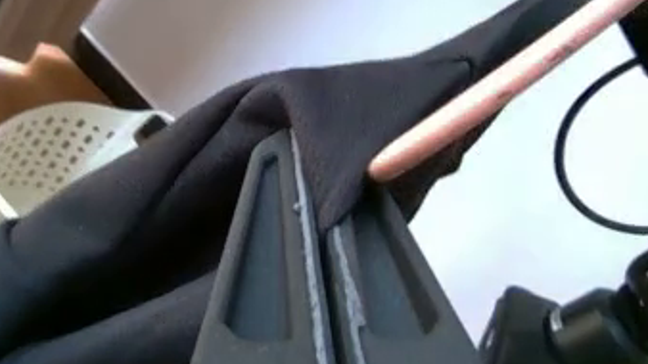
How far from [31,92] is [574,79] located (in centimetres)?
134.8

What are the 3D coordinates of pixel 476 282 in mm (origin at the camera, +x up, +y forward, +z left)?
(-262, 1657, -388)

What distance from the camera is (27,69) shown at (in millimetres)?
1664

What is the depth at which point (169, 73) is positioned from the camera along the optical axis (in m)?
1.717

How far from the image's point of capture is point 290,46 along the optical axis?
155.0cm

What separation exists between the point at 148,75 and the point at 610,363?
1.452 metres

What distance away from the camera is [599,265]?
1.528m

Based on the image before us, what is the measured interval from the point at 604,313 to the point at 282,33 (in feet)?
3.654

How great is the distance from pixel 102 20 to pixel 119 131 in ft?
1.936

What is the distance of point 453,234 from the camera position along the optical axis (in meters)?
1.626

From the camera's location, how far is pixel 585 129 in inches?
55.98

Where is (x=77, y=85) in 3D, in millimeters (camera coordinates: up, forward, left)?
(285, 1755, 727)

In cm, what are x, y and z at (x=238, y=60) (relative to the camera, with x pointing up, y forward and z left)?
(32.1, 161.9, 23.0)

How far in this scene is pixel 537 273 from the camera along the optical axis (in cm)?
159.1

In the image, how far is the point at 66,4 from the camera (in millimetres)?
1600

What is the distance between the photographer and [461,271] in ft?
5.453
